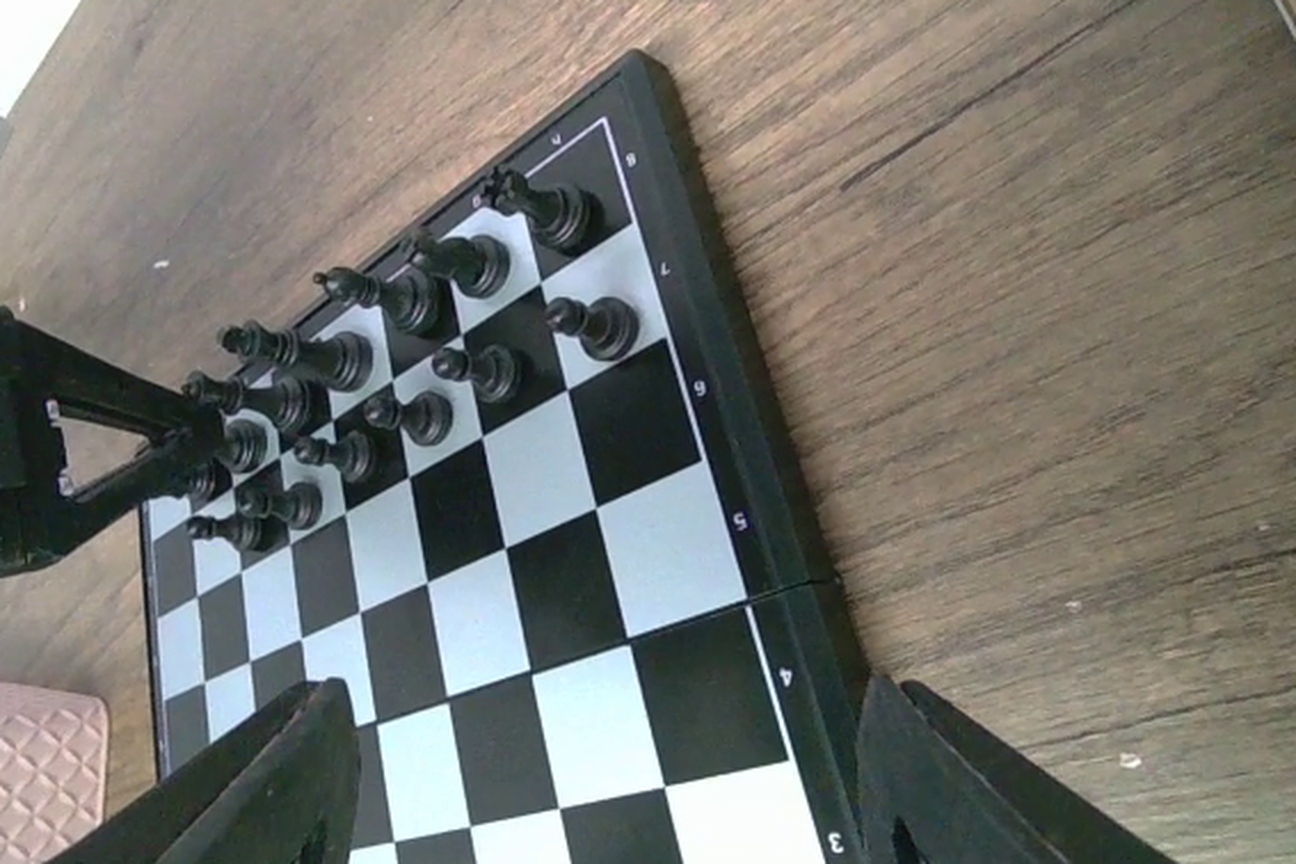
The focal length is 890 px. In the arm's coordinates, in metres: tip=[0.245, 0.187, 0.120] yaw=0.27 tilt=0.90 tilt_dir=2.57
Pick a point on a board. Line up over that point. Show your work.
Board: at (574, 602)
Spot straight below the gripper: (957, 672)
Gap right in the picture ≈ -0.085 m
Gap up in the picture ≈ 0.013 m
Picture right, in the arm's axes = (cos(yaw), sin(yaw)) = (cos(0.27), sin(0.27)) = (0.964, 0.267)
Picture up, in the arm's axes = (-sin(yaw), cos(yaw)) = (-0.267, 0.964)
Move = gap right * picture right + gap up * picture up = -0.085 * (0.964, 0.267) + 0.013 * (-0.267, 0.964) = (-0.085, -0.010) m
New position = tip + move = (0.245, 0.187) + (-0.085, -0.010) = (0.160, 0.177) m
Distance to move = sqrt((-0.085)^2 + (-0.010)^2) = 0.086 m
Lined up before the move (within 0.02 m)? 0.086 >= 0.02, so no
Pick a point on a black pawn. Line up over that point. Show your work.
Black pawn: at (604, 325)
Spot straight below the gripper: (957, 672)
Gap right in the picture ≈ -0.067 m
Gap up in the picture ≈ 0.077 m
Picture right, in the arm's axes = (cos(yaw), sin(yaw)) = (cos(0.27), sin(0.27)) = (0.964, 0.267)
Picture up, in the arm's axes = (-sin(yaw), cos(yaw)) = (-0.267, 0.964)
Move = gap right * picture right + gap up * picture up = -0.067 * (0.964, 0.267) + 0.077 * (-0.267, 0.964) = (-0.085, 0.056) m
New position = tip + move = (0.245, 0.187) + (-0.085, 0.056) = (0.160, 0.243) m
Distance to move = sqrt((-0.085)^2 + 0.056^2) = 0.102 m
Lined up before the move (within 0.02 m)? 0.102 >= 0.02, so no
